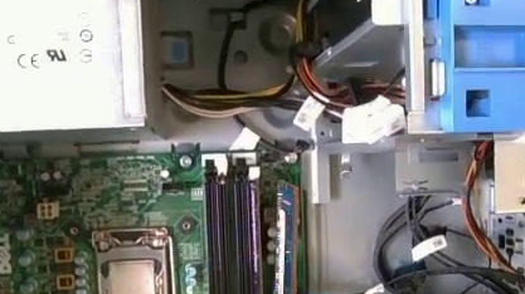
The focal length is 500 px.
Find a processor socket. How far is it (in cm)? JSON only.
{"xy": [137, 288], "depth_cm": 33.6}
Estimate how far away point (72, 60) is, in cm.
19.1
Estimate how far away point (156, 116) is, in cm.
25.8
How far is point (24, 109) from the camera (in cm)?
19.0
